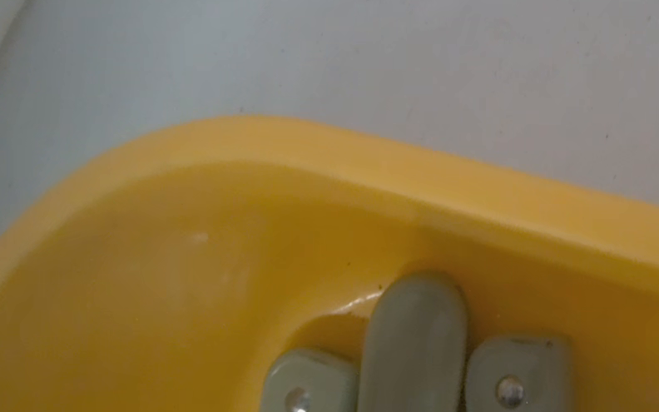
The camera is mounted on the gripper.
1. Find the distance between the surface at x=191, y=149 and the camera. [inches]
about 3.2 in
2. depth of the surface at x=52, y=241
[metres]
about 0.088 m
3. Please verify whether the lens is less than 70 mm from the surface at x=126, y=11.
no
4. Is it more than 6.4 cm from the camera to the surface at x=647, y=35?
yes
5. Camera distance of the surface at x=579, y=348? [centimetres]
about 10.8 cm
